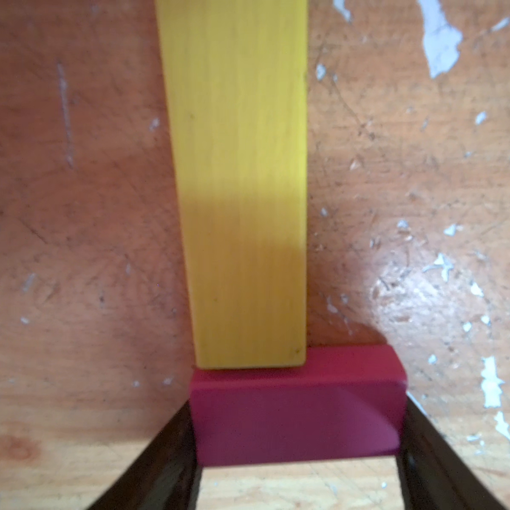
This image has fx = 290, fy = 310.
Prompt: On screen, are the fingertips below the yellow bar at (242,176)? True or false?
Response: true

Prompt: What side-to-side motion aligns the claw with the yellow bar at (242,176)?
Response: 0.5 in to the left

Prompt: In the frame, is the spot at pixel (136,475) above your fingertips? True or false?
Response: false

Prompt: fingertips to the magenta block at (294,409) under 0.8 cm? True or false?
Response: false

